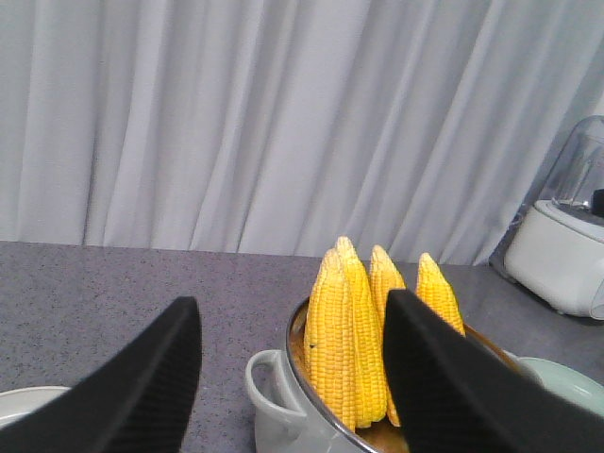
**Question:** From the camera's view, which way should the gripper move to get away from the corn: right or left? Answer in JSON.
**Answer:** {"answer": "left"}

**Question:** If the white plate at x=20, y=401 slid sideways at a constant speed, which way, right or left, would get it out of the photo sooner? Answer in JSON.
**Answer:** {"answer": "left"}

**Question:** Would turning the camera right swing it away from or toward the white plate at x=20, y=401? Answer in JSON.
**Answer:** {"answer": "away from"}

